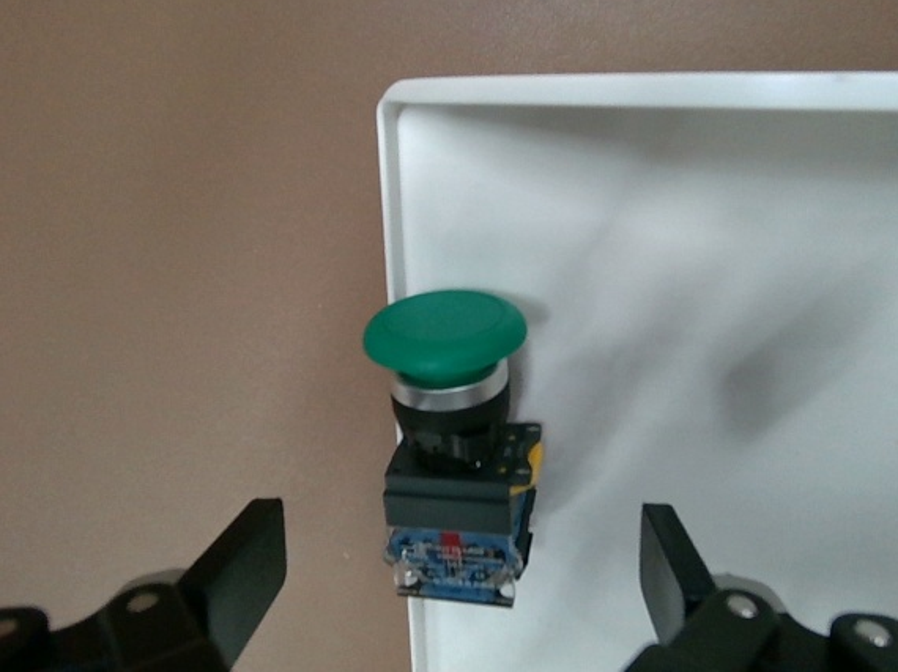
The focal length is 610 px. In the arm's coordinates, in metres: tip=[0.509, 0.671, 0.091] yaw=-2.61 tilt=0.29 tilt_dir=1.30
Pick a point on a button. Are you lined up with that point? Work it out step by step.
Button: pixel (452, 449)
Going straight down, the gripper lands at: (468, 518)
Gap right in the image ≈ -0.001 m
Gap up in the image ≈ 0.025 m
Image right, in the arm's axes = (cos(yaw), sin(yaw)) = (cos(-2.61), sin(-2.61)) = (-0.862, -0.507)
Image up, in the arm's axes = (-sin(yaw), cos(yaw)) = (0.507, -0.862)
Move = gap right * image right + gap up * image up = -0.001 * (-0.862, -0.507) + 0.025 * (0.507, -0.862) = (0.014, -0.021) m
New position = tip + move = (0.509, 0.671) + (0.014, -0.021) = (0.523, 0.650) m
Distance to move = sqrt(0.014^2 + (-0.021)^2) = 0.025 m
Lined up (within 0.02 m)? 0.025 >= 0.02, so no
